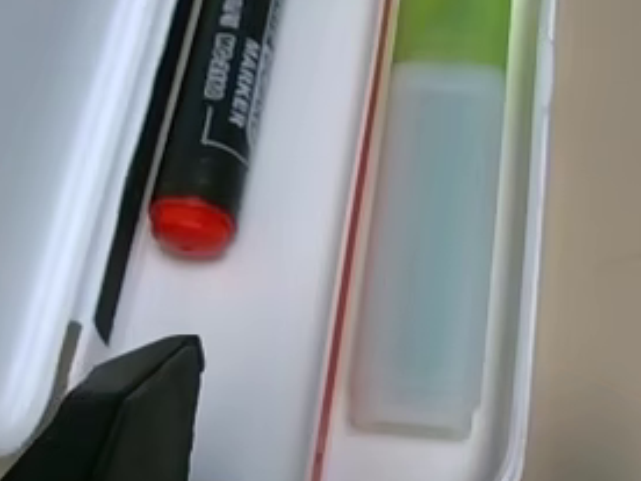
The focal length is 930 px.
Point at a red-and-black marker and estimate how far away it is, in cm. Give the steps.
Location: (214, 128)
Endpoints: (199, 23), (273, 40)
Apparent span = sqrt((273 - 199)^2 + (40 - 23)^2) = 76 px
Actual span: about 1.6 cm
Distance from the camera = focal length * actual span / apparent span = 930 * 1.6 / 76 = 19.6 cm
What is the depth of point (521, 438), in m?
0.175
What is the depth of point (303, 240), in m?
0.193
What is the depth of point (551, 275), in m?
0.191
